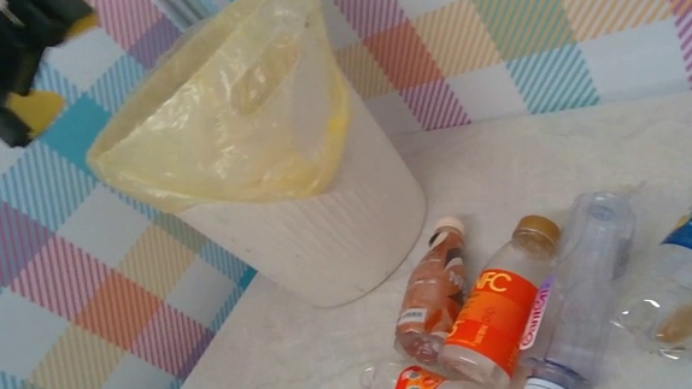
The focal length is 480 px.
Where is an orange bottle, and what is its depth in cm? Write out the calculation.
Position in the image: (480, 349)
Edges: (477, 284), (530, 308)
Size in the image = √((530 − 477)² + (308 − 284)²) = 58 px
Physical size ≈ 4.6 cm
Distance = focal length × physical size / size in the image = 480 × 4.6 / 58 = 38.1 cm
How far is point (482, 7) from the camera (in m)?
0.50
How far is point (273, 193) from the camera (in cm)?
43.3
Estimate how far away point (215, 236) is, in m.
0.49
